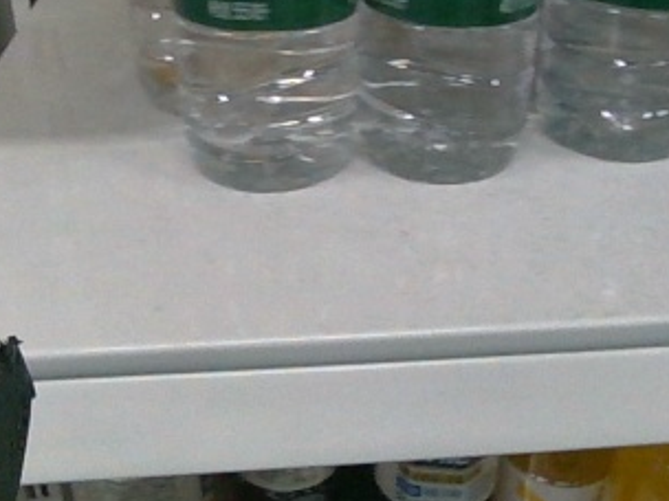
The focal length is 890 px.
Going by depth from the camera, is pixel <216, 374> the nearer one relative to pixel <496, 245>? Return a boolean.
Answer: true
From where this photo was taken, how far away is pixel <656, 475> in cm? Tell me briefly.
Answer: About 41.8 centimeters.
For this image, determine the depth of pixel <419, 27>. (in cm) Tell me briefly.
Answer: Looks like 28.9 centimeters.
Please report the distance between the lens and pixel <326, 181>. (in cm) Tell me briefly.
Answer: That's 32.5 centimeters.
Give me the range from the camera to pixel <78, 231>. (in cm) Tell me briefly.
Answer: It's roughly 29.7 centimeters from the lens.
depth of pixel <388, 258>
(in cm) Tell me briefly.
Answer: The depth is 28.5 centimeters.
